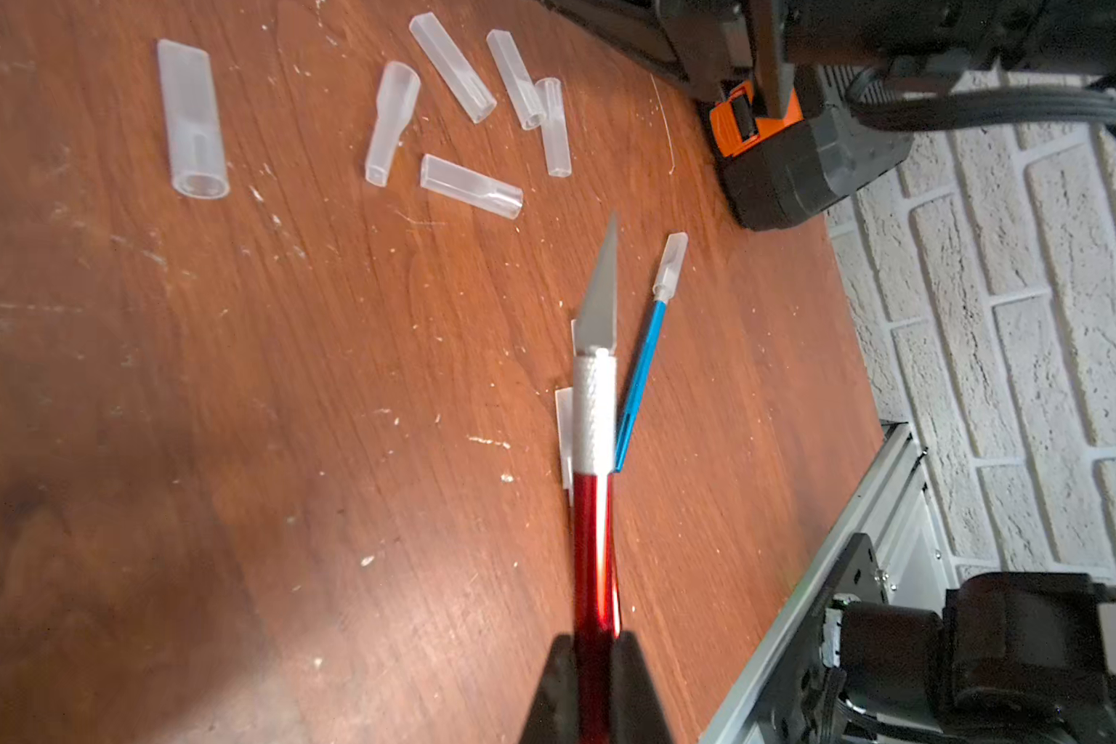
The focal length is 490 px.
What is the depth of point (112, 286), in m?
0.13
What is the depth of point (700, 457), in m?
0.29
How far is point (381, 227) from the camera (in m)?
0.18
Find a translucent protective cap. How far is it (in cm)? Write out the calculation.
Position in the image: (184, 64)
Opposite edges: (184, 45), (202, 198)
Apparent span = √((202 - 184)² + (198 - 45)²) = 154 px
Physical span ≈ 4.4 cm
Depth = focal length · physical span / apparent span = 490 · 4.4 / 154 = 14.0 cm
